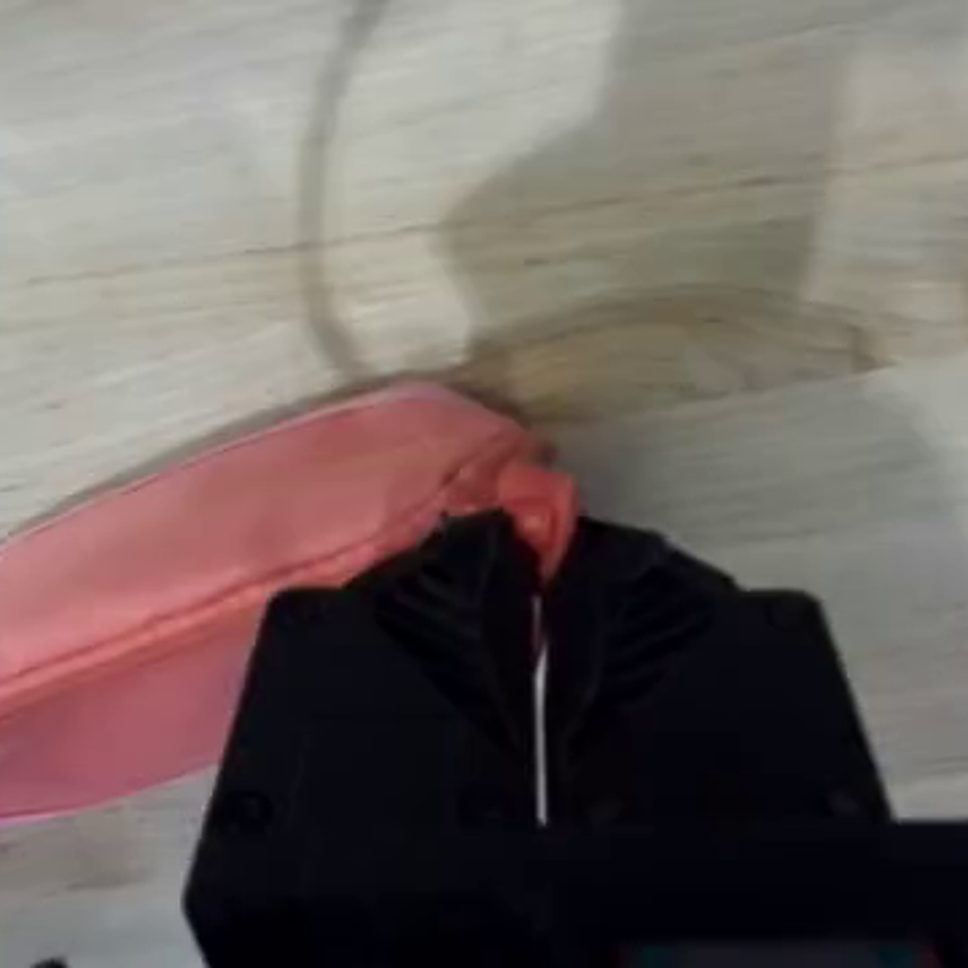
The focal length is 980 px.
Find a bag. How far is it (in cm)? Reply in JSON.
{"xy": [149, 646], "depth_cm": 22.5}
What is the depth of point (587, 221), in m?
0.267
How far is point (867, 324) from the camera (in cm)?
27.2
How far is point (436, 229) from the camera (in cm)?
26.9
